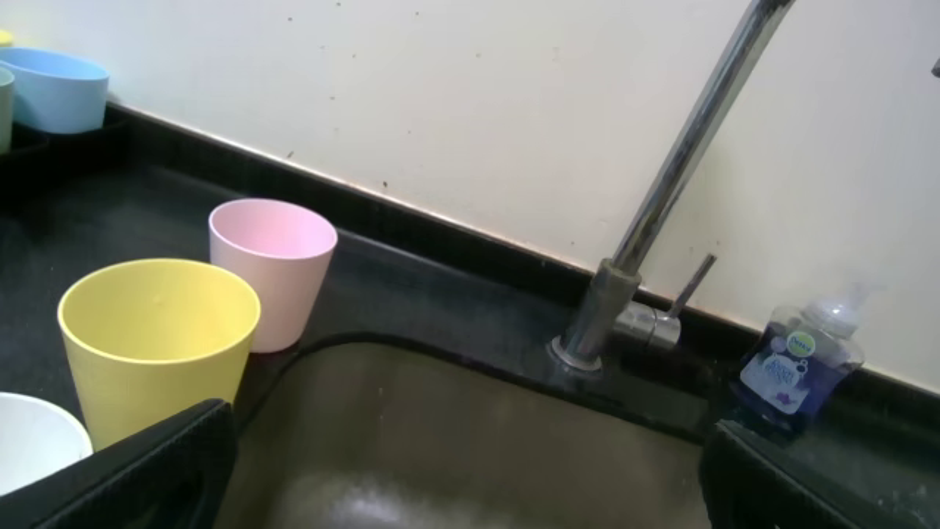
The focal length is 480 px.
does the white cup at (x=44, y=435) fall within 10 cm of gripper tips
A: No
B: Yes
A
Is the pink cup at (x=272, y=240) located on the left relative to the gripper in this image?
A: No
B: Yes
B
Moving forward 10 cm along where it's aimed, does the hand stay short of the pink cup at (x=272, y=240)?
A: Yes
B: No
A
How far does the hand need to go straight ahead to be even with the yellow cup at (x=157, y=315)?
A: 9.1 cm
B: 13.4 cm
C: 19.8 cm
D: 29.2 cm
B
which way to nudge the arm for the yellow cup at (x=157, y=315), left or right
A: right
B: left
B
